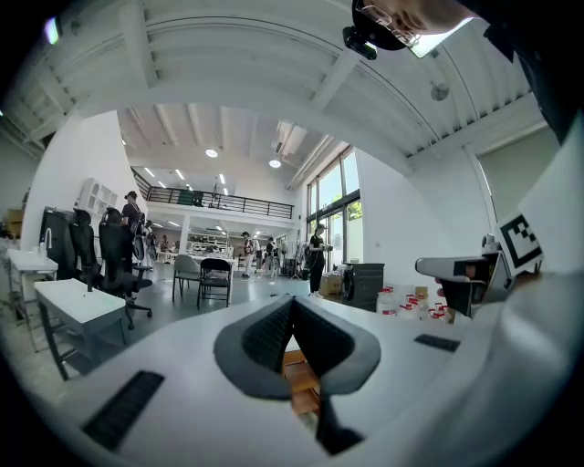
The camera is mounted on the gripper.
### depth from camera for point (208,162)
The camera is 5.5 metres from point (208,162).

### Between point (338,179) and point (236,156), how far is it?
It's about 4.9 metres.

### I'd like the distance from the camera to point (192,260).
Roughly 1.7 metres.

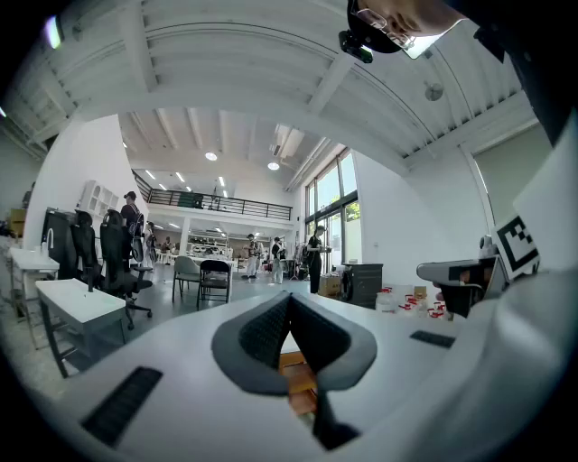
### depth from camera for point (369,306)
The camera is 1.7 metres from point (369,306).

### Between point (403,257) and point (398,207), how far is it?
It's about 0.9 metres.

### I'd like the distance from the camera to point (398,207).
Roughly 2.0 metres.

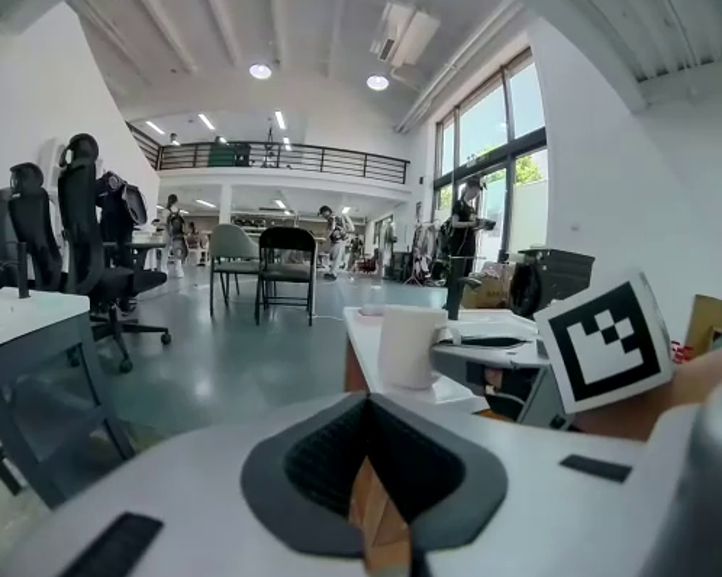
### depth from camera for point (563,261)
The camera is 1.4 metres from point (563,261).

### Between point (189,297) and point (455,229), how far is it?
It's about 3.2 metres.

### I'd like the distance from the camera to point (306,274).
Roughly 1.8 metres.

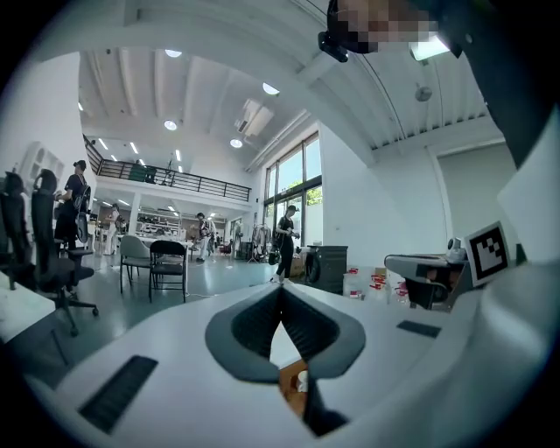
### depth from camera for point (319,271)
The camera is 1.8 metres from point (319,271).

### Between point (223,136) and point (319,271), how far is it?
It's about 6.6 metres.

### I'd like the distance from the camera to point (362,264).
Roughly 2.1 metres.

